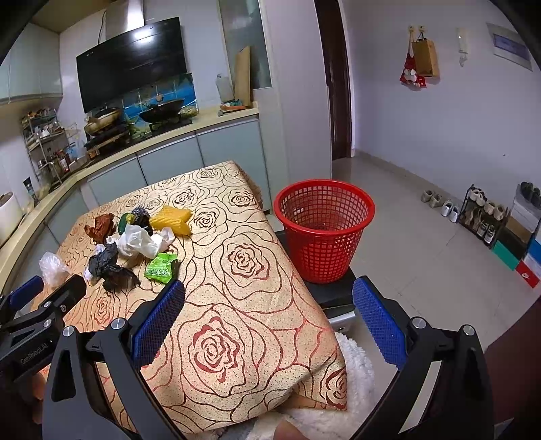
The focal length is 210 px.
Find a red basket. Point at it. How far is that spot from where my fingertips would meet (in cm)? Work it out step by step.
Where the fingertips would meet: at (270, 279), depth ≈ 12.9 cm
Red basket: at (324, 216), depth ≈ 53.3 cm
Ahead = object depth - fingertip depth = 53.3 - 12.9 = 40.4 cm
Right of the fingertips ≈ 14.3 cm
Down from the fingertips ≈ -5.3 cm
Total distance = sqrt(ahead^2 + right^2 + down^2) = sqrt(40.4^2 + 14.3^2 + (-5.3)^2) = 43.2 cm
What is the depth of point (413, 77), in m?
1.092
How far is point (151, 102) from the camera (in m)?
1.231
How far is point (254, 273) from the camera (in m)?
0.284
